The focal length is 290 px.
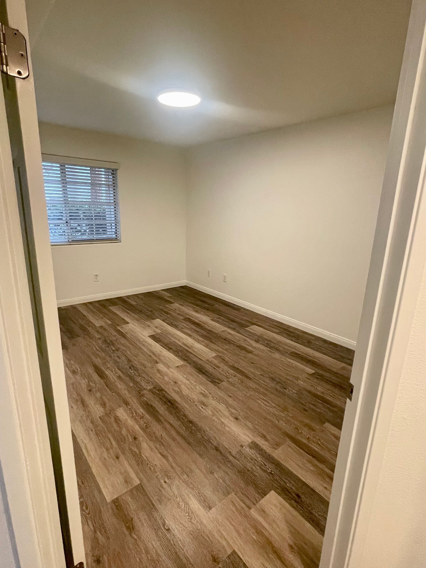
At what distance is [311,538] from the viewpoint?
1.30 m

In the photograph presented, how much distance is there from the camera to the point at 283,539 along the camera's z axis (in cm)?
130

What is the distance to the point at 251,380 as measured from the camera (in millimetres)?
2494

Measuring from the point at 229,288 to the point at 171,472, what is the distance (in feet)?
10.1

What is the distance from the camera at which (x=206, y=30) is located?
1.51 m

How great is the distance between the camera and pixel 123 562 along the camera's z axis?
119cm

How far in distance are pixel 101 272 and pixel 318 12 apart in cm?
387

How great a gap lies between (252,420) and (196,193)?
146 inches

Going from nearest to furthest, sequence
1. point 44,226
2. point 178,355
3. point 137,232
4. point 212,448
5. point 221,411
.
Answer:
point 44,226
point 212,448
point 221,411
point 178,355
point 137,232

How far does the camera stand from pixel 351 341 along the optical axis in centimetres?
312

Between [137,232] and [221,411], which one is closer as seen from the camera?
[221,411]

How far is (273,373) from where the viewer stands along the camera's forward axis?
260cm

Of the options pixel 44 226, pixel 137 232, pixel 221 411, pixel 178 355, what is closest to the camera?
pixel 44 226

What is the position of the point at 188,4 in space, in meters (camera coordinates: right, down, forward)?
(-0.11, -1.29, 1.33)

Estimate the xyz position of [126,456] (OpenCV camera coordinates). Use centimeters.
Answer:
(-51, 102, 170)

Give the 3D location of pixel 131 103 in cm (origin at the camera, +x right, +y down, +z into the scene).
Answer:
(-74, -164, 262)

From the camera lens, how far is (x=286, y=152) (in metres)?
3.39

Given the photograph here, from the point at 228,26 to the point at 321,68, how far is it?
2.47ft

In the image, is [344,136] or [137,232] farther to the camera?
[137,232]

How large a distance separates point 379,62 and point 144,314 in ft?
11.1

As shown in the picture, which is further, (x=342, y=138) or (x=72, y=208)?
(x=72, y=208)

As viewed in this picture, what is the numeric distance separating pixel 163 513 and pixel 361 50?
8.88 ft

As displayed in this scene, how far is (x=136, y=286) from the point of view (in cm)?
479
